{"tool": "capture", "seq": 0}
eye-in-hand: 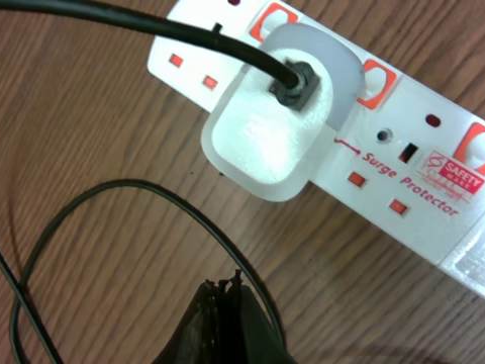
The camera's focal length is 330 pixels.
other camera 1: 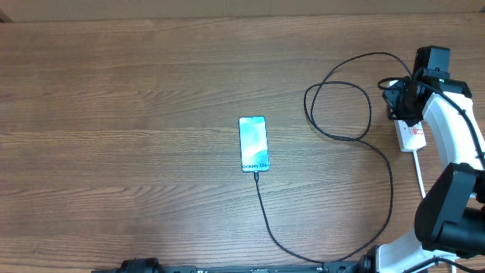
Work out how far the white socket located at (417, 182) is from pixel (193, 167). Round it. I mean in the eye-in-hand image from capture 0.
It comes to 0.12 m.

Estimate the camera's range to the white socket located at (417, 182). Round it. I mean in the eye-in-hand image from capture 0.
0.15 m from the camera.

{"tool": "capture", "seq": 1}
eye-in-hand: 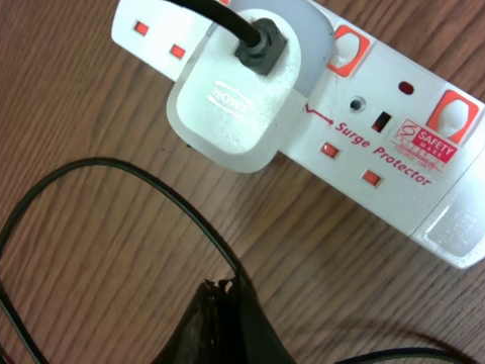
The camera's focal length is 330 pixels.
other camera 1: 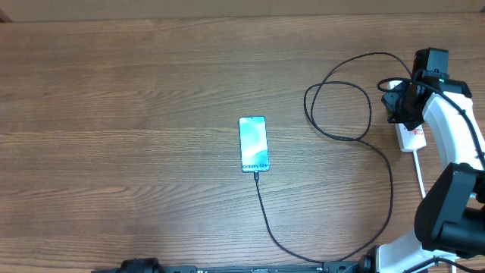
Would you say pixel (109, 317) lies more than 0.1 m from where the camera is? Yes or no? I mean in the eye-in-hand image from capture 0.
yes

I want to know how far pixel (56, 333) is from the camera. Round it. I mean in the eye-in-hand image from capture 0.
That's 0.23 m.

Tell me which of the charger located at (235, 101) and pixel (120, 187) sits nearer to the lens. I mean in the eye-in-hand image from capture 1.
the charger located at (235, 101)

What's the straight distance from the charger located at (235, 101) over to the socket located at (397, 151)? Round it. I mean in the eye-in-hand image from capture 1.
Somewhere around 0.08 m.

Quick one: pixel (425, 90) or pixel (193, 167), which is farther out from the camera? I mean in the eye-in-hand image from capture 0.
Pixel (193, 167) is deeper.

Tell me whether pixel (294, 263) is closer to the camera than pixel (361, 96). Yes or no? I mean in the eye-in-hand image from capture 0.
no

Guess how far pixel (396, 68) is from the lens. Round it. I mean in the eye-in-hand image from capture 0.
Around 0.17 m.

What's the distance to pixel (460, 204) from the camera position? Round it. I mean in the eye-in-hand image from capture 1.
The camera is 0.14 m from pixel (460, 204).

